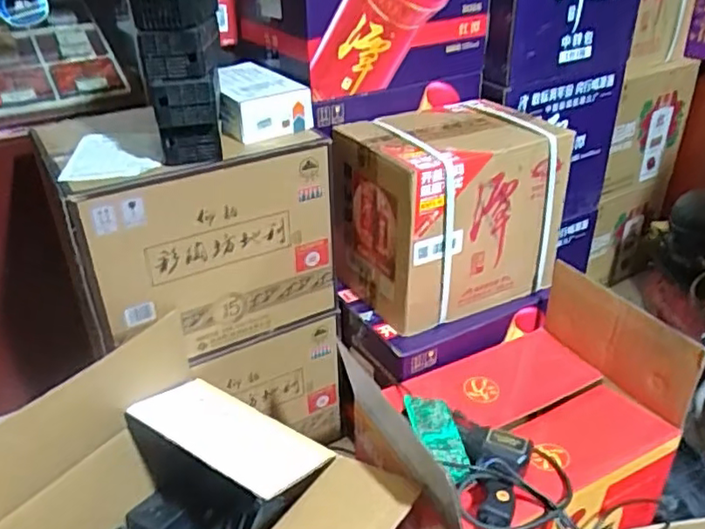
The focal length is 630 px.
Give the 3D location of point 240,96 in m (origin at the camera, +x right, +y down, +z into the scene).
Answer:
(-0.165, -0.248, 0.924)

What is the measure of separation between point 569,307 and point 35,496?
2.662ft

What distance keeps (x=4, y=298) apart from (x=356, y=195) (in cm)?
74.8

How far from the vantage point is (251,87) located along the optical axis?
0.943 meters

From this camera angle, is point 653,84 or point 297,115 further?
point 653,84

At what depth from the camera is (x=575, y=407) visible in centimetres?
95.8

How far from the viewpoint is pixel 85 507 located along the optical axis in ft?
2.856

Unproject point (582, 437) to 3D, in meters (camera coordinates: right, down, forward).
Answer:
(0.331, 0.249, 0.901)

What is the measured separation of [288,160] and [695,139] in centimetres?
112.1

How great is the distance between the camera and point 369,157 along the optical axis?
3.101 ft

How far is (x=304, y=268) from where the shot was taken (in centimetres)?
102.6

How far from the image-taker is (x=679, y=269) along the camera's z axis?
4.598 ft

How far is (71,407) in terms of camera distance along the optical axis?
80.9 centimetres

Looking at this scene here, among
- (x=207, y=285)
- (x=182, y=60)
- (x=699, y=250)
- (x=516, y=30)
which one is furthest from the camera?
(x=699, y=250)

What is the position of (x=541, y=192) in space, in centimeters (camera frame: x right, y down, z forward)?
(30.4, -11.6, 100.7)

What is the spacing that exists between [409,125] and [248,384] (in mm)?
515

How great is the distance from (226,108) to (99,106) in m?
0.316

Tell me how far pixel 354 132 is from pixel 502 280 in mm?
353

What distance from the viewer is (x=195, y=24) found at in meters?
0.773

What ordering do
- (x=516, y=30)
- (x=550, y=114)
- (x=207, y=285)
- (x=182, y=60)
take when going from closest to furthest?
(x=182, y=60), (x=207, y=285), (x=516, y=30), (x=550, y=114)

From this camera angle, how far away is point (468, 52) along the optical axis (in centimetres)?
110.8

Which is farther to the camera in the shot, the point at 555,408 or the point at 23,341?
the point at 23,341

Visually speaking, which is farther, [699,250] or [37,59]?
[699,250]
